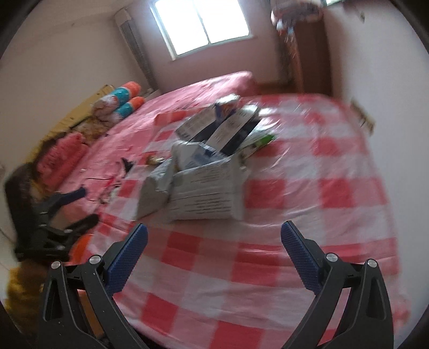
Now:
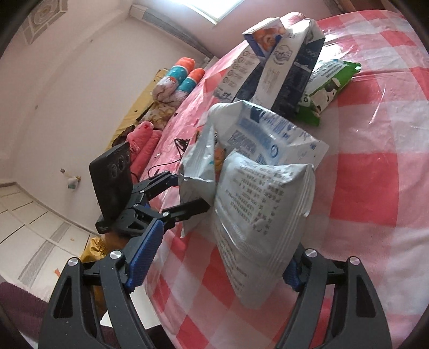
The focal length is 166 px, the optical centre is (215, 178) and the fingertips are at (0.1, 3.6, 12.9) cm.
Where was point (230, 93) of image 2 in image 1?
[189, 135]
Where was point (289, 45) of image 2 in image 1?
[239, 120]
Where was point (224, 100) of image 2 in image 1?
[183, 139]
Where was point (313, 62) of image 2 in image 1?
[250, 130]
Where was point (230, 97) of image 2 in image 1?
[189, 137]
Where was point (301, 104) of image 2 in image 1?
[236, 152]
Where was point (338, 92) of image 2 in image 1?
[258, 149]
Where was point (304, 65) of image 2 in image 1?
[244, 130]
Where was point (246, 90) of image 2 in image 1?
[200, 135]
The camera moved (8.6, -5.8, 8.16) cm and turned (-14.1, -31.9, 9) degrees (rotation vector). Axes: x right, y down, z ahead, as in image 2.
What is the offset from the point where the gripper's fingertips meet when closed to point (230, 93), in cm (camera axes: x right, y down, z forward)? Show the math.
In image 1: (189, 135)
Lens distortion: too large to triangulate
Depth by eye ≈ 26.2 cm
Right of the camera ≈ 2.6 cm
Down from the camera ≈ -14.7 cm
From the fingertips = (right, down, depth) - fingertips = (2.6, -14.7, 26.2) - (0.1, 3.6, 12.9) = (2.5, -18.3, 13.3) cm
Between the fingers? no
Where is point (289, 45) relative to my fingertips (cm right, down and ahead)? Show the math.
In image 1: (239, 120)
Lens distortion: too large to triangulate
Depth by eye ≈ 13.3 cm
Right of the camera ≈ 8.7 cm
Down from the camera ≈ -15.5 cm
From the fingertips = (right, down, depth) - fingertips = (8.7, -15.5, 13.3) - (0.1, 3.6, 12.9) = (8.6, -19.1, 0.4) cm
Between the fingers? no
